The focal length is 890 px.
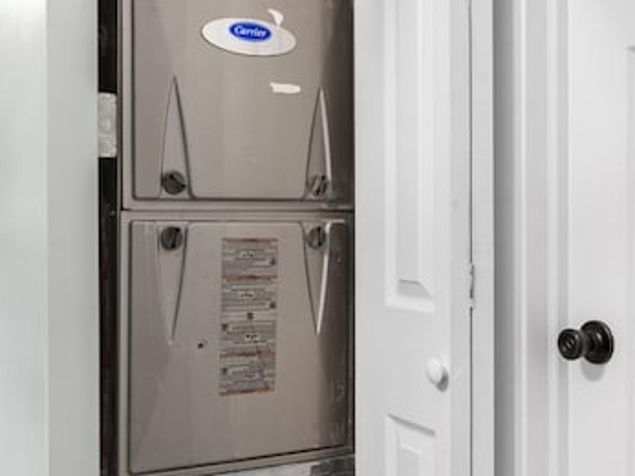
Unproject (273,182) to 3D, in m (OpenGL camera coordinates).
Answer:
(-0.09, 0.11, -1.75)

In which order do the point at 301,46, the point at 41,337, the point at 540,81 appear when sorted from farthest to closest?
the point at 301,46 > the point at 41,337 > the point at 540,81

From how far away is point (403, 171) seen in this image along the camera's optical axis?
142 cm

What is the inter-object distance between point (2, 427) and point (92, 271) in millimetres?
435

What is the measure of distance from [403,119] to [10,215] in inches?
30.6

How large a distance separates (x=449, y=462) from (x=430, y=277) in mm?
276

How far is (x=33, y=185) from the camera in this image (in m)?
1.52

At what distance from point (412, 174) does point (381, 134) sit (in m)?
0.10

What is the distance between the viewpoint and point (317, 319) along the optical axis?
181cm

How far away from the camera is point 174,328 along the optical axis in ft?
5.44

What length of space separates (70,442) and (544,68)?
96 cm

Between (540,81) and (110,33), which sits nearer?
(540,81)

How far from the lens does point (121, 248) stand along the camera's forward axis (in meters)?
1.60

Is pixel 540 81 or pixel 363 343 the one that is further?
pixel 363 343

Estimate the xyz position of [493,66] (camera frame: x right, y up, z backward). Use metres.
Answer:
(0.25, 0.24, -1.27)

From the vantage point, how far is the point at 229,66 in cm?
170

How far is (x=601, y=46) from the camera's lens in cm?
117

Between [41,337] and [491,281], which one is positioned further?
[41,337]

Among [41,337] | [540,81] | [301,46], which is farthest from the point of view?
[301,46]

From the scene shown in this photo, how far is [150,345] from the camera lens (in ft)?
5.37

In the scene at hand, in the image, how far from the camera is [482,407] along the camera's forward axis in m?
1.26

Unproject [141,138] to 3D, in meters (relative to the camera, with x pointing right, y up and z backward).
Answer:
(-0.32, 0.18, -1.61)

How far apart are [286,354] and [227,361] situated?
0.13m
